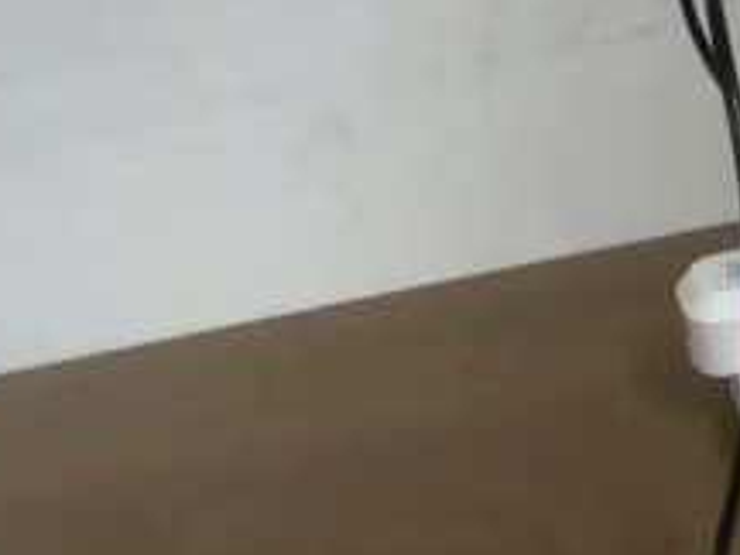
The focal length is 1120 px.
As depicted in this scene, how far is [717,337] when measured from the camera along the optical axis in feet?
1.341

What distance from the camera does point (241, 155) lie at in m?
0.625

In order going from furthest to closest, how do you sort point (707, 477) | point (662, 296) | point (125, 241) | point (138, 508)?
point (125, 241)
point (662, 296)
point (138, 508)
point (707, 477)

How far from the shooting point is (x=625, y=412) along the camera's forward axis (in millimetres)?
459

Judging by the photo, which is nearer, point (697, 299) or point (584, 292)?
point (697, 299)

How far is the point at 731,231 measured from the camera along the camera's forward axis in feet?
1.970

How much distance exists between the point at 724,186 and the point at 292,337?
0.253 metres

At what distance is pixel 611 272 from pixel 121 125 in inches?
10.68

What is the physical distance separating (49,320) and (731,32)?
16.32 inches

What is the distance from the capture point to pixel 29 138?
63.4 centimetres

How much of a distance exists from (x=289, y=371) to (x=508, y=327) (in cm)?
11.6

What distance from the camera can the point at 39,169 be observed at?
2.102 ft

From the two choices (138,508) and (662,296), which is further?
(662,296)

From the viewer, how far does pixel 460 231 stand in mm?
629

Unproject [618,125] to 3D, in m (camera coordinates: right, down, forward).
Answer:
(0.135, -0.082, 0.596)

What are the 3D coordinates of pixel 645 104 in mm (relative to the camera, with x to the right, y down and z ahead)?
(148, -92, 590)

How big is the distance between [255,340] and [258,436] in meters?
0.112

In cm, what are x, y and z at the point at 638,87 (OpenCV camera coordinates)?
(14.4, -10.1, 58.6)

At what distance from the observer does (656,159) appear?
601mm

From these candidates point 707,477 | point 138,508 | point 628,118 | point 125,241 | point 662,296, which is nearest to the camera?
point 707,477

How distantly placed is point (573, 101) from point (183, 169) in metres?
0.214

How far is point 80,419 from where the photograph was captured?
60.5cm

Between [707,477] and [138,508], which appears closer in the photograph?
[707,477]
